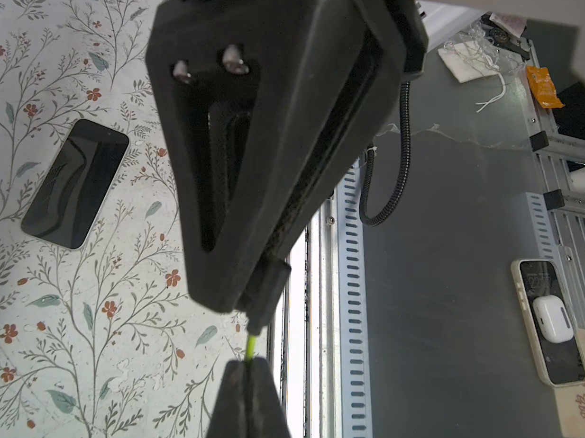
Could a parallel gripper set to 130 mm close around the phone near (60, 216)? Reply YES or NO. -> YES.
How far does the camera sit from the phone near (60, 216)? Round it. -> ~36 cm.
